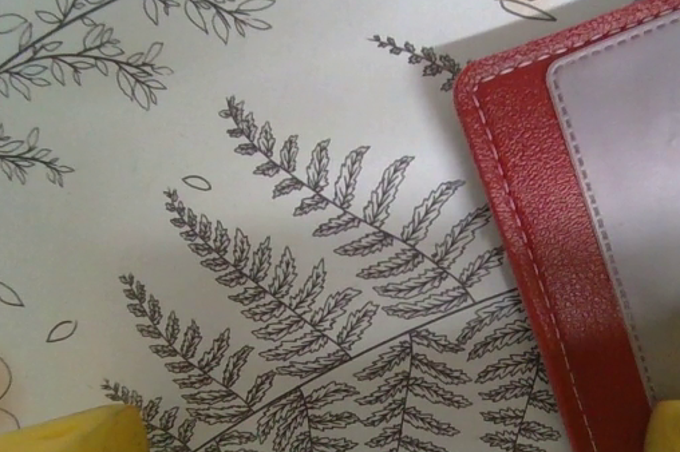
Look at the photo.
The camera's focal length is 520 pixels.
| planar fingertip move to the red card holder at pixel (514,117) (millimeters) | right: 19, up: 52 |
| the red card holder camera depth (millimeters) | 87 |
